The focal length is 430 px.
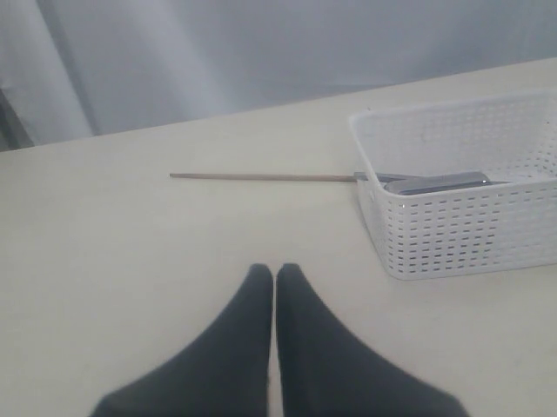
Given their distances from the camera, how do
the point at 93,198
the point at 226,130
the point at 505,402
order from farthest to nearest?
the point at 226,130 → the point at 93,198 → the point at 505,402

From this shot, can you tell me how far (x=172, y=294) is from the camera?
388 mm

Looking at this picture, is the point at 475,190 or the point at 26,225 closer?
the point at 475,190

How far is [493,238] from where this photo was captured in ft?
1.143

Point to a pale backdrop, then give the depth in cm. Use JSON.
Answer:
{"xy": [260, 52], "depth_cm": 78.9}

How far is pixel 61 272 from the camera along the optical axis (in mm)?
433

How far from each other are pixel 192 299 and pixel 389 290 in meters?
0.170

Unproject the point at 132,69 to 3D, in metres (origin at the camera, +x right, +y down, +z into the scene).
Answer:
(-0.255, -0.212, 0.763)

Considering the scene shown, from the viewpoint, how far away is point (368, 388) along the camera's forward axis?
2.32 inches

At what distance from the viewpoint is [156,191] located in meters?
0.542

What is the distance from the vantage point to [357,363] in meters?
0.068

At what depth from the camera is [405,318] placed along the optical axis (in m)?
0.336

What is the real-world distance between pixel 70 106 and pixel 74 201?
0.992ft

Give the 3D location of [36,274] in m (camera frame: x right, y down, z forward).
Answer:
(-0.241, 0.085, 0.434)

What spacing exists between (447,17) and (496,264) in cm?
60.8

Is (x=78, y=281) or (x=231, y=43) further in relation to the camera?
(x=231, y=43)

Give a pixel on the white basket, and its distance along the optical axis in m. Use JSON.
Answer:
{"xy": [462, 209], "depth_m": 0.327}

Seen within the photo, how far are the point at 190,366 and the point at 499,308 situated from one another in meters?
0.331

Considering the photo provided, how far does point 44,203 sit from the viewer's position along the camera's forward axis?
550 mm
